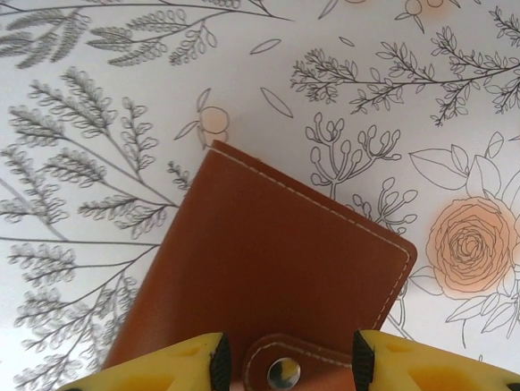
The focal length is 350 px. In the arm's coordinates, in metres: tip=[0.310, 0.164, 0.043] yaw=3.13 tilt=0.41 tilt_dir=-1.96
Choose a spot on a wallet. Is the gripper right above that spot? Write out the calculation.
Wallet: at (268, 268)
Going straight down, the gripper lands at: (288, 337)
Offset right in the image ~ -0.005 m
Offset up in the image ~ 0.020 m
Image right, in the arm's axes = (cos(yaw), sin(yaw)) = (cos(3.13), sin(3.13)) = (-1.000, 0.012)
Image up, in the arm's axes = (-sin(yaw), cos(yaw)) = (-0.012, -1.000)
Move = offset right * image right + offset up * image up = -0.005 * (-1.000, 0.012) + 0.020 * (-0.012, -1.000) = (0.005, -0.020) m
Goal = tip + move = (0.310, 0.164) + (0.005, -0.020) = (0.315, 0.144) m
Distance to move = sqrt(0.005**2 + (-0.020)**2) = 0.021 m
Lined up (within 0.02 m)? 0.021 >= 0.02, so no
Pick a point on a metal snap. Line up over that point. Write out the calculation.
Metal snap: at (283, 374)
Going straight down, the gripper lands at: (288, 337)
Offset right in the image ~ -0.002 m
Offset up in the image ~ -0.011 m
Image right, in the arm's axes = (cos(yaw), sin(yaw)) = (cos(3.13), sin(3.13)) = (-1.000, 0.012)
Image up, in the arm's axes = (-sin(yaw), cos(yaw)) = (-0.012, -1.000)
Move = offset right * image right + offset up * image up = -0.002 * (-1.000, 0.012) + (-0.011) * (-0.012, -1.000) = (0.002, 0.011) m
Goal = tip + move = (0.310, 0.164) + (0.002, 0.011) = (0.312, 0.175) m
Distance to move = sqrt(0.002**2 + 0.011**2) = 0.011 m
Lined up already (within 0.02 m)? 0.011 < 0.02, so yes
